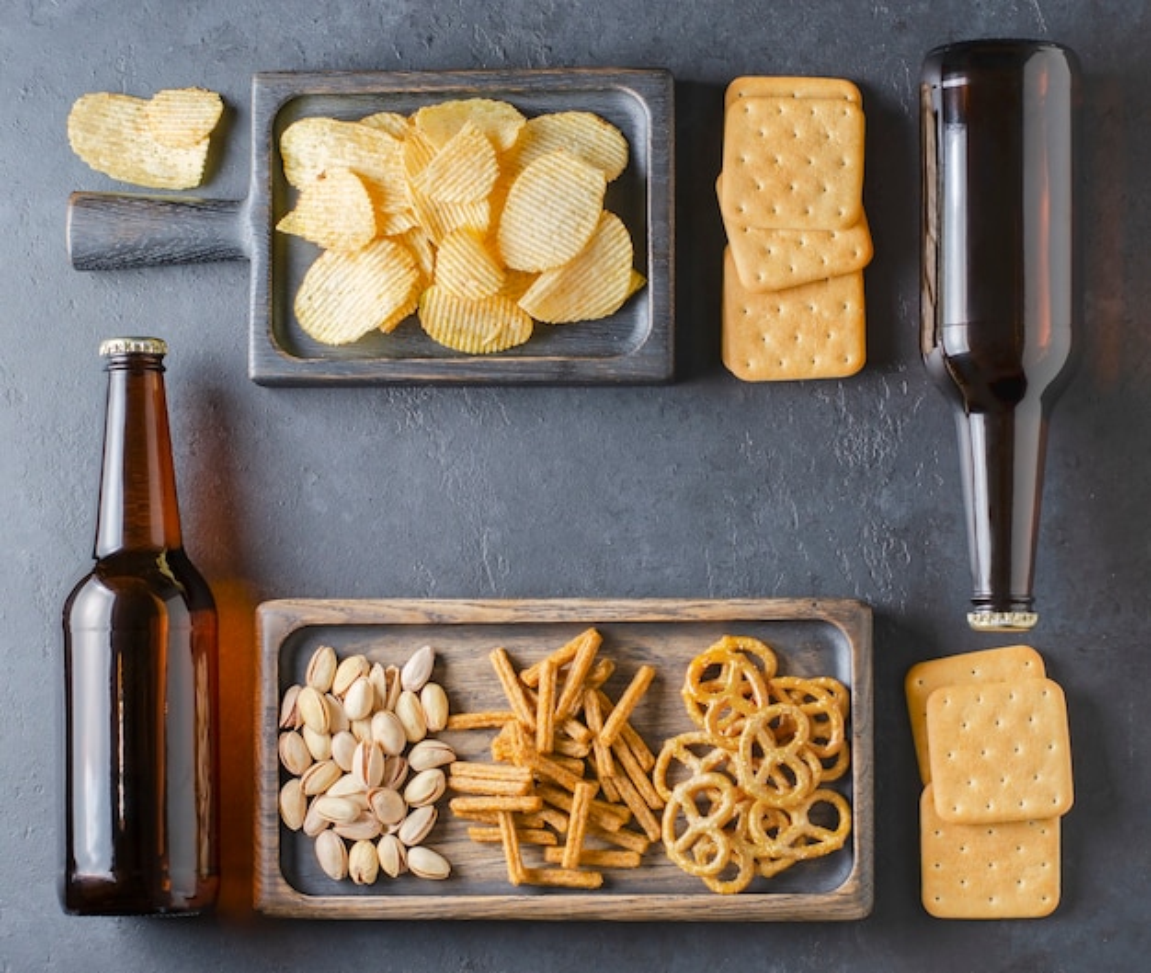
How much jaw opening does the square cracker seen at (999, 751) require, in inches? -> 2.9 in.
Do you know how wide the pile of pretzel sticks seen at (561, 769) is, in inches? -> 3.4 in.
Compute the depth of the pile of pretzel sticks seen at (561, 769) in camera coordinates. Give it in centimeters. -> 97.2 cm.
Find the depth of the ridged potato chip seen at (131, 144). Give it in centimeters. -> 101.2 cm.
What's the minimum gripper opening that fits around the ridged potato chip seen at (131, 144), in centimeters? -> 3.7 cm.
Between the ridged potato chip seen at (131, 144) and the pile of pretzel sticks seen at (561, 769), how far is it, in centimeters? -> 33.9 cm.
